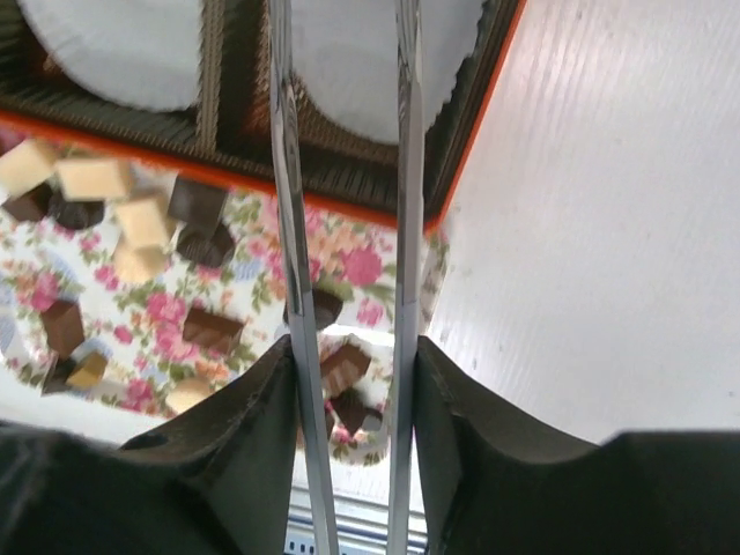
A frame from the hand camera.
Operator: Can you tell how far the spot at pixel column 517, row 451 is from the camera?
Robot: ~2.5 inches
Operator: Quick check: how far is the spot at pixel column 75, row 312 from the spot at pixel column 298, row 44?
Robot: ~9.5 inches
Operator: What's the depth to the spot at pixel column 90, row 331?
Robot: ~13.8 inches
Operator: I want to know how far the spot at pixel column 517, row 451 is from the spot at pixel column 645, row 291.
Robot: ~9.9 inches
Operator: Would the spot at pixel column 645, row 291 be farther from the viewpoint than the spot at pixel column 75, row 312?
Robot: no
